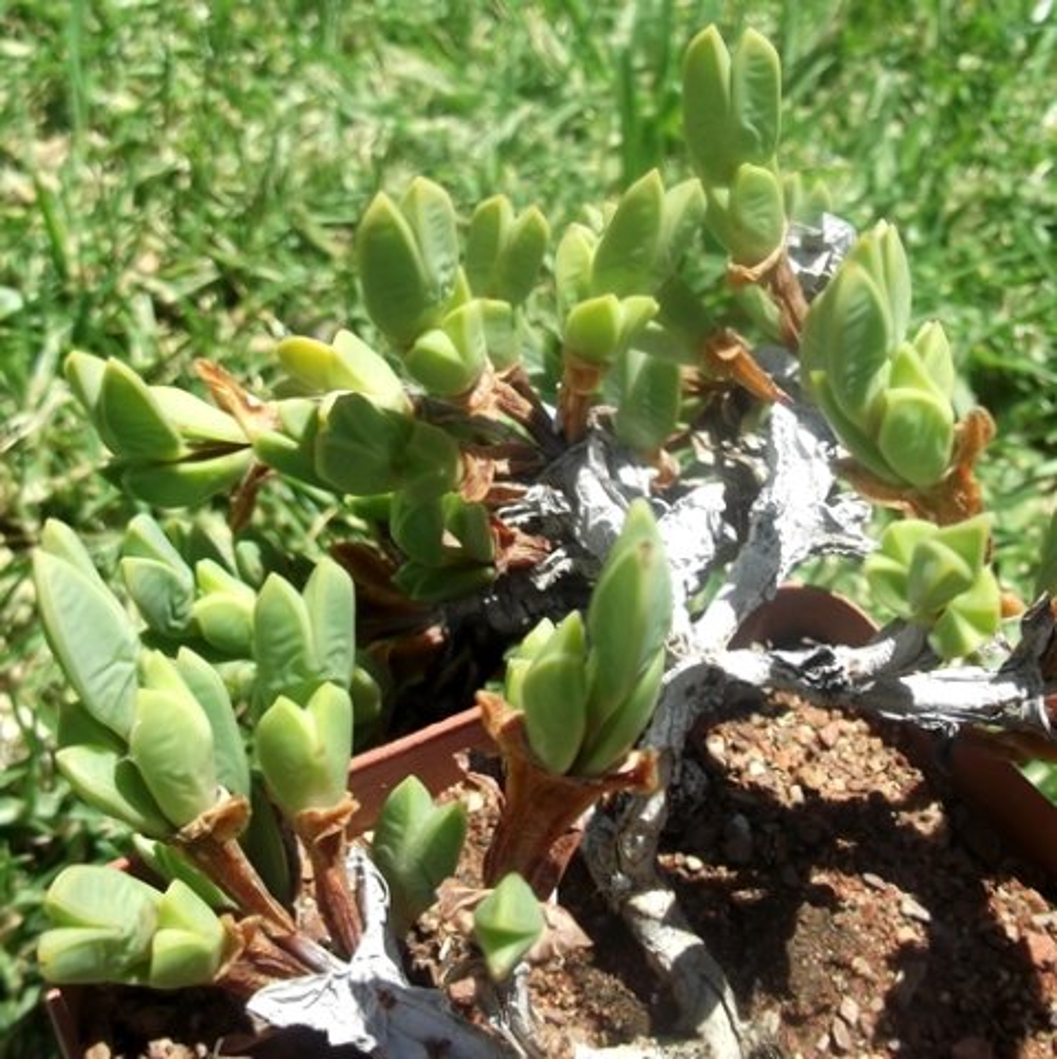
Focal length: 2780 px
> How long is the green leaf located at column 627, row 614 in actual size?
about 2.7 centimeters
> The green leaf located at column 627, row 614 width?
about 0.9 centimeters
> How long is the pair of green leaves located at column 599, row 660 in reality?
about 3.4 centimeters
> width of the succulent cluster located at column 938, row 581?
about 1.6 centimeters
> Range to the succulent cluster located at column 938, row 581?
about 36.3 centimeters
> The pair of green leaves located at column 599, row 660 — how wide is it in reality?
about 1.6 centimeters
